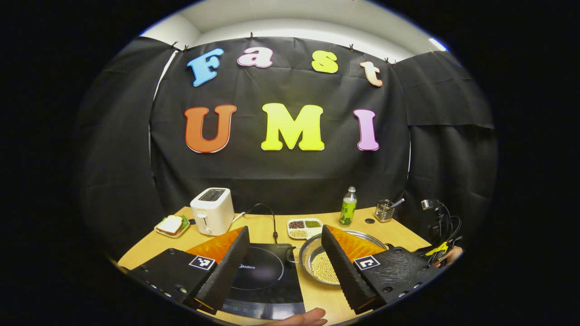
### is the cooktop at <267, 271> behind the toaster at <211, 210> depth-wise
no

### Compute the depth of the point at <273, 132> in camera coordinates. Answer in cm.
72.9 cm

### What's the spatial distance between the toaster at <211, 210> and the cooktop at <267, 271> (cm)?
28.5 cm

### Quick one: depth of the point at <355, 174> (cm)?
77.3 cm

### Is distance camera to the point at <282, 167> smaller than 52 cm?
no

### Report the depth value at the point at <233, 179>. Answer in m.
0.713 m

